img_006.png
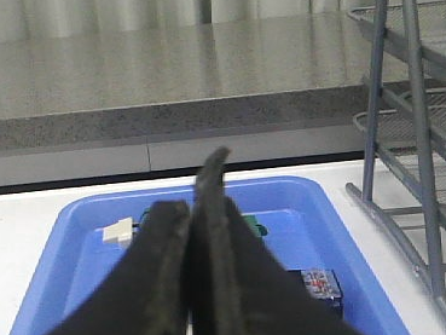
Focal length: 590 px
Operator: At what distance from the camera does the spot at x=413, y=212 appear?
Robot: approx. 57.4 centimetres
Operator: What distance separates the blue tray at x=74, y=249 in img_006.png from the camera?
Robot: approx. 56.0 centimetres
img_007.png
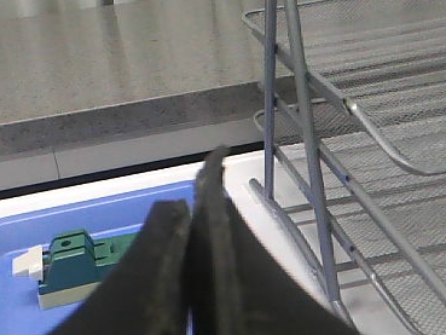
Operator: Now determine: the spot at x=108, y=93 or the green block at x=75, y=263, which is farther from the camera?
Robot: the spot at x=108, y=93
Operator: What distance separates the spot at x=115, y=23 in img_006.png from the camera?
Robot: approx. 124.8 centimetres
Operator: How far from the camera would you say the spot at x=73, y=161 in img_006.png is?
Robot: approx. 71.6 centimetres
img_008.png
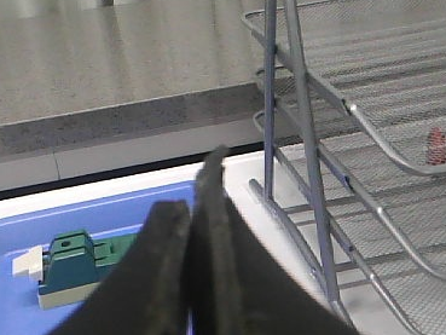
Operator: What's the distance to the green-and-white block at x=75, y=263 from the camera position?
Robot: approx. 51.2 centimetres
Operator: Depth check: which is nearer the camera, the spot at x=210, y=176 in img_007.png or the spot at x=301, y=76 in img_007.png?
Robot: the spot at x=210, y=176 in img_007.png
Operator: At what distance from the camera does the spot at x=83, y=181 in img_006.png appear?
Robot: approx. 72.8 centimetres
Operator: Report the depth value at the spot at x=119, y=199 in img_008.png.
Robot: approx. 62.3 centimetres
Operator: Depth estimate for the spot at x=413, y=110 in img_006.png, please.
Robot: approx. 43.2 centimetres
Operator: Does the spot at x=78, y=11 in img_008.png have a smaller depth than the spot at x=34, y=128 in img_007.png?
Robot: nope
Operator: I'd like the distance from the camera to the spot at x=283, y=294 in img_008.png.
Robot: approx. 8.4 centimetres
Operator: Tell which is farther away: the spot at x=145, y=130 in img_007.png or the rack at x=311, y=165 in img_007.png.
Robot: the spot at x=145, y=130 in img_007.png
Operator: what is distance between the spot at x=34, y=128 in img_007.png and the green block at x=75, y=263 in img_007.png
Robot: approx. 22.9 centimetres
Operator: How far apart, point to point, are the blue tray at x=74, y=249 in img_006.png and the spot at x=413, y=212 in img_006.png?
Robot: approx. 31.7 centimetres
